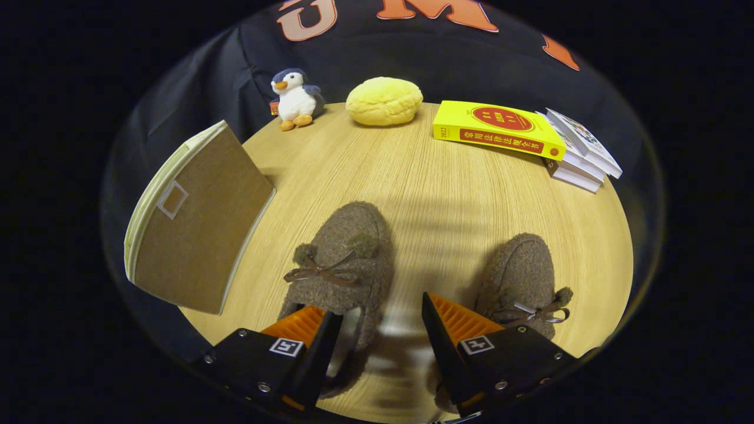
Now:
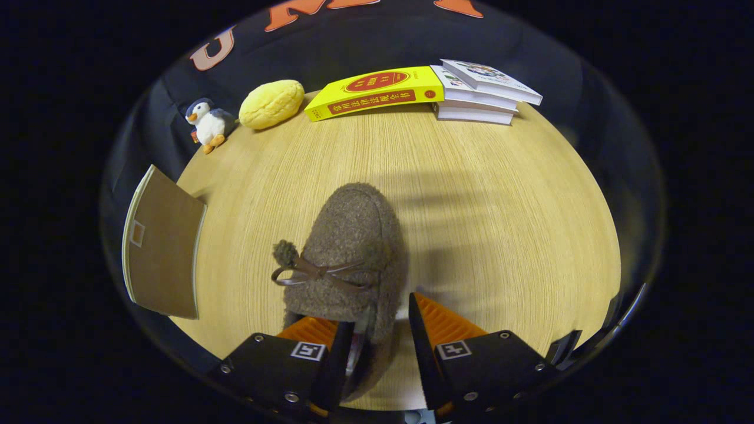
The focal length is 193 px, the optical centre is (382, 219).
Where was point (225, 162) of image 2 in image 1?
[310, 147]
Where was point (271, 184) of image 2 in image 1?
[393, 196]
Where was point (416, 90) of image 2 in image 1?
[545, 144]
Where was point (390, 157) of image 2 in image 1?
[523, 206]
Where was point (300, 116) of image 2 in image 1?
[414, 125]
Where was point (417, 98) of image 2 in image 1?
[543, 151]
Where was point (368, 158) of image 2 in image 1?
[506, 201]
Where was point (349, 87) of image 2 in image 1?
[476, 114]
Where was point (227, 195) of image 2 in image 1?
[319, 189]
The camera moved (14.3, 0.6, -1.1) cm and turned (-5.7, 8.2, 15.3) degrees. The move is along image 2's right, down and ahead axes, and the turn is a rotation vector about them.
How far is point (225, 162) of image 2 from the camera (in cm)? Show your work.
In image 1: (310, 147)
Lens distortion: too large to triangulate
Estimated depth ~ 33.4 cm
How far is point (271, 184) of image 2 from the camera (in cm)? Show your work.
In image 1: (393, 196)
Lens distortion: too large to triangulate
Estimated depth ~ 26.9 cm
